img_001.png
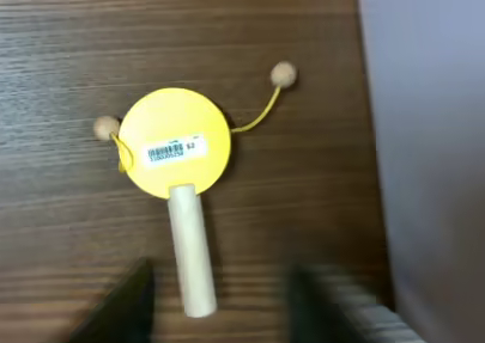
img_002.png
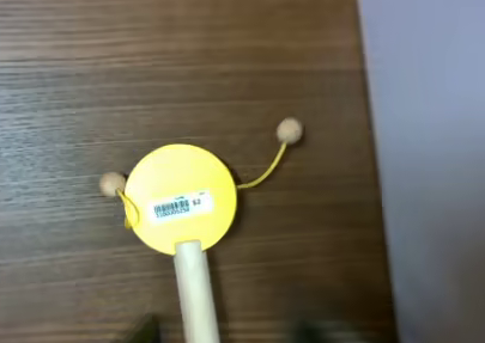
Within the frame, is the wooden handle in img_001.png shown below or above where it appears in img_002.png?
Above
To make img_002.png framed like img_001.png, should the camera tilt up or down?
Down
